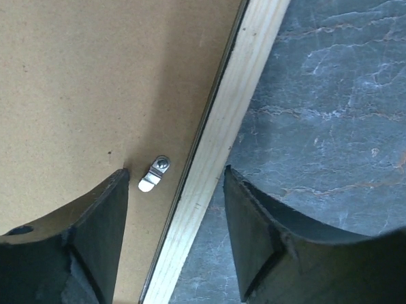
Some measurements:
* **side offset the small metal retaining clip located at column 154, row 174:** 1.1cm left
